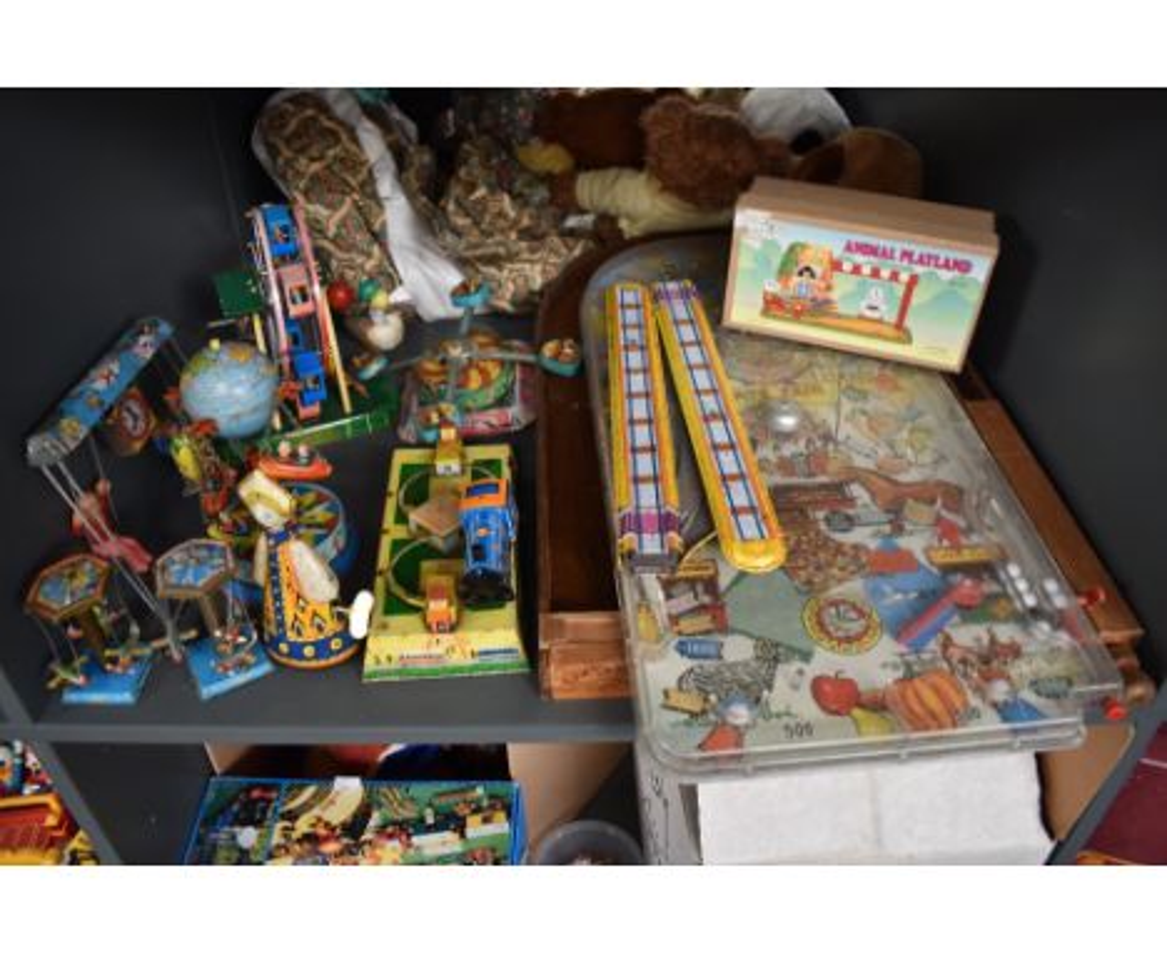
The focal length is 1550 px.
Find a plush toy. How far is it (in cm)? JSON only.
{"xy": [677, 170], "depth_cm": 147.1}
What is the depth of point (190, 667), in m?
1.156
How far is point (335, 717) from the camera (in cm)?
113.0
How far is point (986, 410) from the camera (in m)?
1.263
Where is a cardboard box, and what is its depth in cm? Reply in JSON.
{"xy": [859, 270], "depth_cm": 126.2}
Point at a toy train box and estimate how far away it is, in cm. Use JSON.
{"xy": [357, 824], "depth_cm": 133.1}
